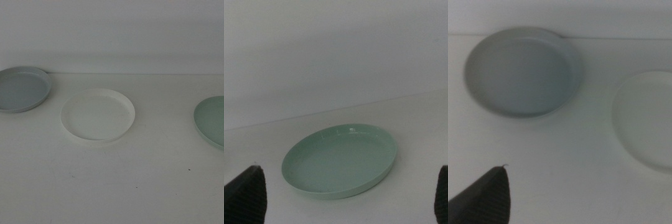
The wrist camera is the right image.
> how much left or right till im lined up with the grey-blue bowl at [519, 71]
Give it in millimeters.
left 117mm
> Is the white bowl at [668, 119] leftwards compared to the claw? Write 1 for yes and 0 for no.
0
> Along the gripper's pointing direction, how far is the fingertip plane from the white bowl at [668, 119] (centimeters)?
about 32.7cm
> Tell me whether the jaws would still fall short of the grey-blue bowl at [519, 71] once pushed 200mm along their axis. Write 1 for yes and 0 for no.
1
